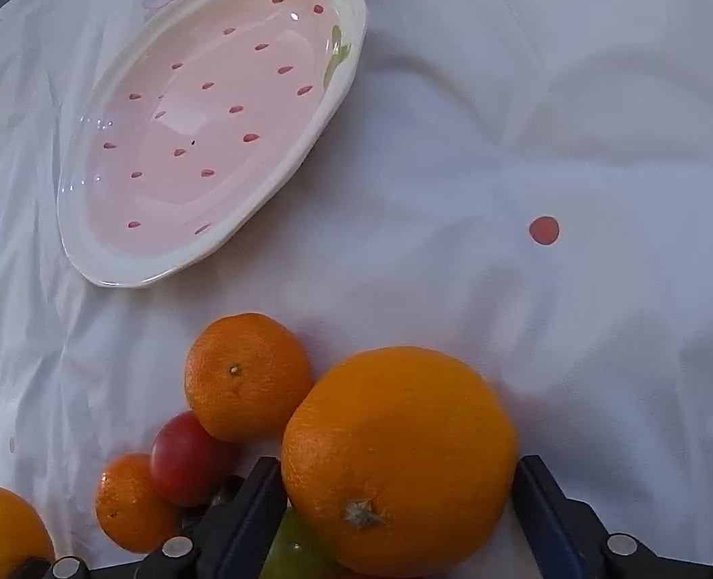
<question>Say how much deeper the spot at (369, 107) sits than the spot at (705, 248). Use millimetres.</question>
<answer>64</answer>
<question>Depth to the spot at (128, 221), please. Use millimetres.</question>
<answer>201</answer>
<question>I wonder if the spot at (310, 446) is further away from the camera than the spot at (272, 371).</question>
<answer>no</answer>
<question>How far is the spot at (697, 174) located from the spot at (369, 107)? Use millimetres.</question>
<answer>124</answer>
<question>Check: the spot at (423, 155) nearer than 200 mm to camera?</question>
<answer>yes</answer>
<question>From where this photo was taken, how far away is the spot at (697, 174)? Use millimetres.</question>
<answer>100</answer>
